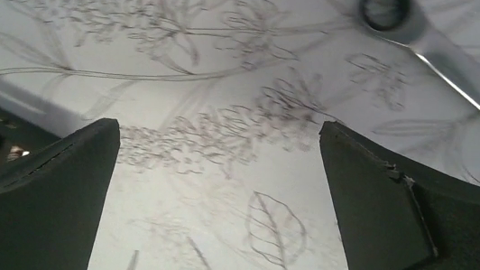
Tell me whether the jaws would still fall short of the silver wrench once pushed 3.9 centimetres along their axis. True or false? true
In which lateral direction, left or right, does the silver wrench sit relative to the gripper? right
